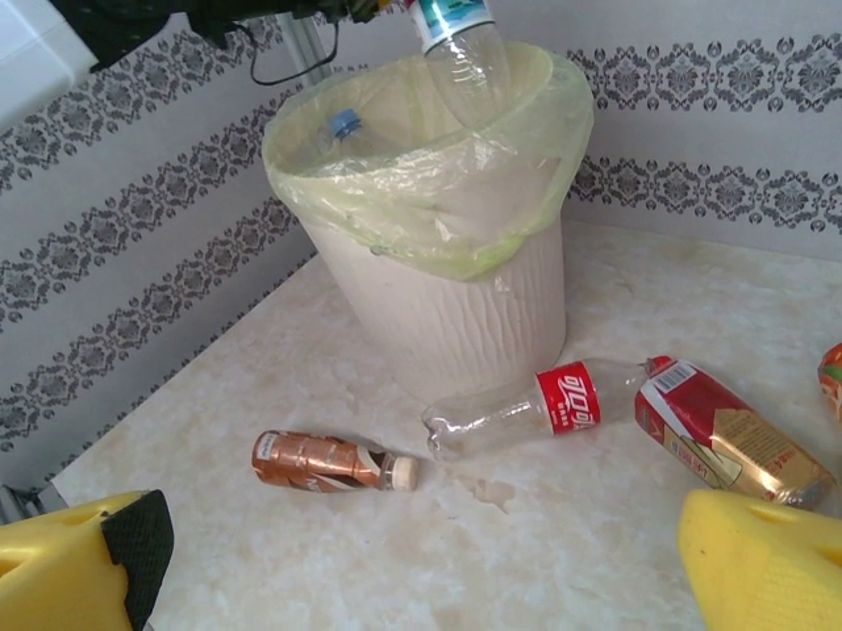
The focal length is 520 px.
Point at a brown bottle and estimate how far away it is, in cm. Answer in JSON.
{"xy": [322, 460], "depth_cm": 50.1}
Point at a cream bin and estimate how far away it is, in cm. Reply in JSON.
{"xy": [447, 309], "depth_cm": 44.6}
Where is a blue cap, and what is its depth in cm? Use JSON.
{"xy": [342, 125], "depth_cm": 53.7}
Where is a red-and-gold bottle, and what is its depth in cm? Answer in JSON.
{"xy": [724, 434], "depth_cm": 39.5}
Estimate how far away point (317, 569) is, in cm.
47.7
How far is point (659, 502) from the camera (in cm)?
43.4
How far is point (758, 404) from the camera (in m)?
0.472
